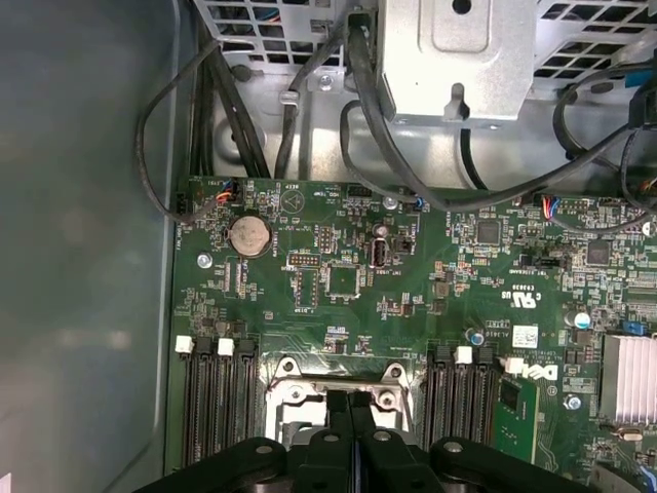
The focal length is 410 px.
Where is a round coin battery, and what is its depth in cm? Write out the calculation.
Location: (249, 236)
Opposite edges: (228, 236), (271, 236)
Size in pixels = 271 - 228 = 43 px
Real size ≈ 2.2 cm
Depth = focal length × real size / size in pixels = 410 × 2.2 / 43 = 21.0 cm
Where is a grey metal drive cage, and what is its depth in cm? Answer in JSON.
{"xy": [463, 50], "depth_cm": 12.8}
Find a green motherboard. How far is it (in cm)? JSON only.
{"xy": [339, 277], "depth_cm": 21.1}
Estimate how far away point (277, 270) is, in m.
0.211
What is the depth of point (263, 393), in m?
0.210
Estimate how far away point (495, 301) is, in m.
0.211
